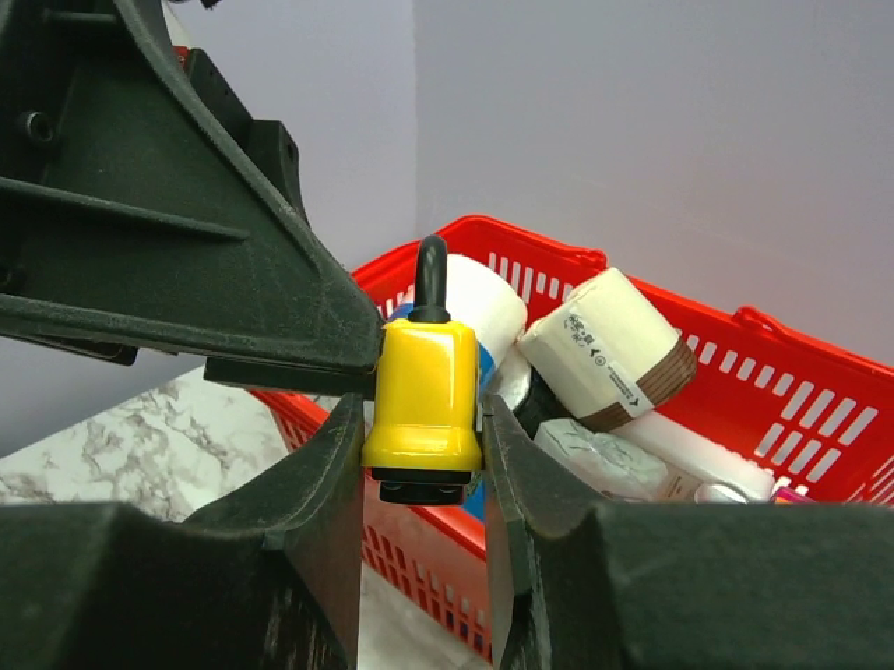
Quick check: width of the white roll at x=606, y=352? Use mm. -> 111 mm
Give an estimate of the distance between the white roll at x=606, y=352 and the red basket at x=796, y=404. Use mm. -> 180 mm
